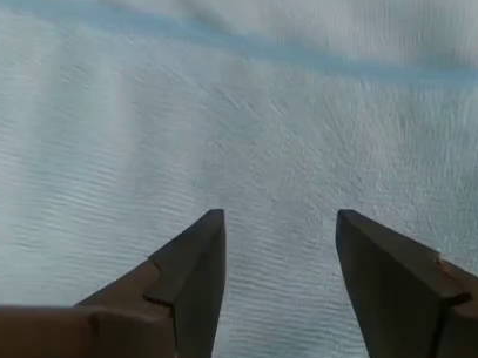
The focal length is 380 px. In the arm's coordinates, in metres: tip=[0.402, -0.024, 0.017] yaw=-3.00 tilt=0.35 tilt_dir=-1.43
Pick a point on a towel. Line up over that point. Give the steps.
Towel: pixel (87, 115)
Where the gripper would land: (280, 222)
Offset right in the picture ≈ -0.065 m
Offset up in the picture ≈ 0.037 m
Picture right, in the arm's axes = (cos(yaw), sin(yaw)) = (cos(-3.00), sin(-3.00)) = (-0.990, -0.141)
Picture up, in the arm's axes = (-sin(yaw), cos(yaw)) = (0.141, -0.990)
Move = offset right × picture right + offset up × picture up = -0.065 × (-0.990, -0.141) + 0.037 × (0.141, -0.990) = (0.070, -0.027) m
Goal = tip + move = (0.402, -0.024) + (0.070, -0.027) = (0.472, -0.051) m
Distance to move = √(0.070² + (-0.027)²) = 0.075 m
Lined up to begin with (within 0.02 m)? 0.075 ≥ 0.02, so no
